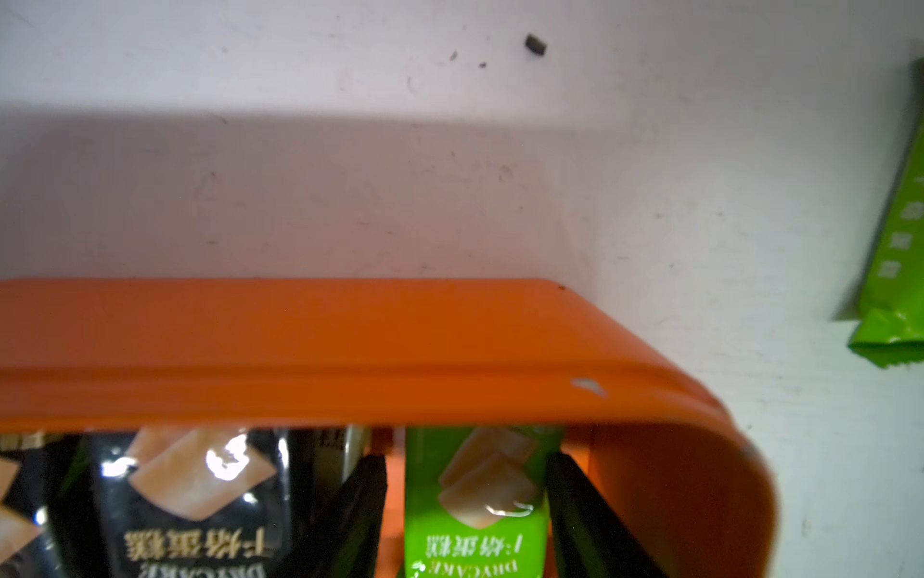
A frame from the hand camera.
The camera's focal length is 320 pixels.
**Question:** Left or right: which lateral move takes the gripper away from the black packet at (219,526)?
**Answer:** right

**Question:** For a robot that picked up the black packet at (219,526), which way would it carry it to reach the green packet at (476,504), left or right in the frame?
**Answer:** right

